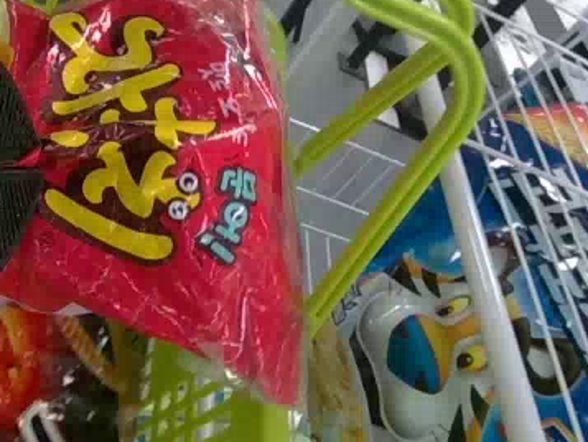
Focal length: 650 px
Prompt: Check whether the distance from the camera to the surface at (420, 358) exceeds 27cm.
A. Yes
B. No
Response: A

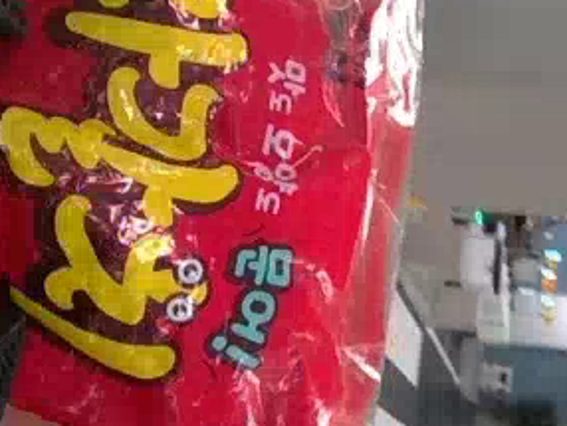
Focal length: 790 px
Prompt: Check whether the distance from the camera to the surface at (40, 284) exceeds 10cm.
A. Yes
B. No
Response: A

